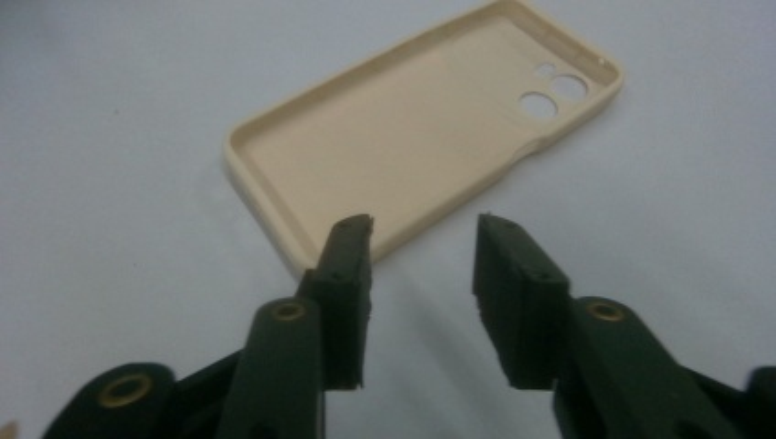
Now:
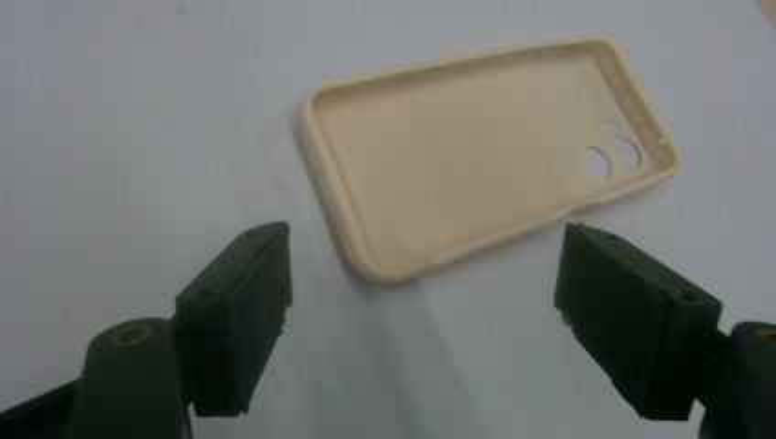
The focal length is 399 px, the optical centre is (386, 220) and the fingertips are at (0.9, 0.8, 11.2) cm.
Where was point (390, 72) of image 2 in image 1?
[301, 92]
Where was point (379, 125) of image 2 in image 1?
[304, 141]
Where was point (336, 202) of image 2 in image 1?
[269, 220]
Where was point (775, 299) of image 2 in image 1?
out of view
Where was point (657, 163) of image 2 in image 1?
[603, 83]
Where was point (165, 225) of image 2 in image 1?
[122, 288]
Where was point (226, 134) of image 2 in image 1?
[165, 194]
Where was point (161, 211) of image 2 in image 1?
[118, 276]
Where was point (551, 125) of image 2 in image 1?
[478, 87]
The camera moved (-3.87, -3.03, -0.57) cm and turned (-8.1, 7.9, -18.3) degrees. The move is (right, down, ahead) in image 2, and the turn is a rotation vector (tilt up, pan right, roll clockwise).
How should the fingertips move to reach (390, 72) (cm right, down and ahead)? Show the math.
In image 1: (301, 92)
Lens distortion: small
With the camera's turn undone = (301, 92) rotated by (8.1, -7.9, 18.3) degrees = (294, -11)
Shift in x = 294 − 390 = -96 px
Pixels from centre = 294 − 386 = -92 px
Depth = (focal length × move right − pixels from centre × move ahead) / shift = (399 × (-3.87) − (-92) × (-0.57)) / (-96) = (-1544.13 − 52.44) / (-96) = -1596.57 / (-96) = 16.6 cm
Right of the camera = (x − centre x) × depth / focal length = (390 − 386) × 16.6 / 399 = 0.2 cm
Down from the camera = (y − centre y) × depth / focal length = (72 − 220) × 16.6 / 399 = -6.2 cm
From the fingertips = (right, down, depth) − fingertips = (0.2, -6.2, 16.6) − (0.9, 0.8, 11.2) = (-0.7, -7.0, 5.4) cm
Between the fingers? no
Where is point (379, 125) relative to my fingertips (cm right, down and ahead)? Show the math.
In image 1: (304, 141)
Lens distortion: small
With the camera's turn undone = (304, 141) rotated by (8.1, -7.9, 18.3) degrees = (282, 44)
Shift in x = 282 − 379 = -97 px
Pixels from centre = 282 − 386 = -104 px
Depth = (focal length × move right − pixels from centre × move ahead) / shift = (399 × (-3.87) − (-104) × (-0.57)) / (-97) = (-1544.13 − 59.28) / (-97) = -1603.41 / (-97) = 16.5 cm
Right of the camera = (x − centre x) × depth / focal length = (379 − 386) × 16.5 / 399 = -0.3 cm
Down from the camera = (y − centre y) × depth / focal length = (125 − 220) × 16.5 / 399 = -3.9 cm
From the fingertips = (right, down, depth) − fingertips = (-0.3, -3.9, 16.5) − (0.9, 0.8, 11.2) = (-1.2, -4.7, 5.3) cm
Between the fingers? no
